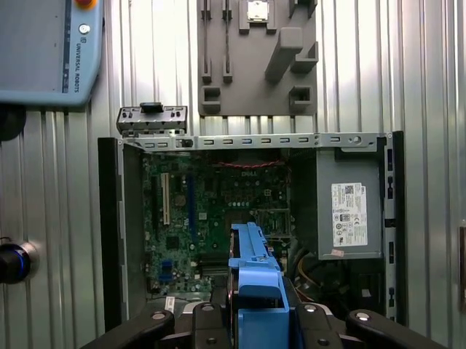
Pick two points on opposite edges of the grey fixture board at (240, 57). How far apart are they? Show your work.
Physical span: about 19.7 cm
Endpoints: (199, 57), (317, 57)
Span in the image = 317 - 199 = 118 px
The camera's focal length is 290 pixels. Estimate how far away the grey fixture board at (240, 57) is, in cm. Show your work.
Depth = focal length * physical span / span in the image = 290 * 19.7 / 118 = 48.4 cm
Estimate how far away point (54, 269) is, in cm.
50.1
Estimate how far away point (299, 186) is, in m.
0.44
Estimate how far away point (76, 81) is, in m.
0.46
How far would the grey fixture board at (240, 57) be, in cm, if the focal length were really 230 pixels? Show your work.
Depth = focal length * physical span / span in the image = 230 * 19.7 / 118 = 38.4 cm
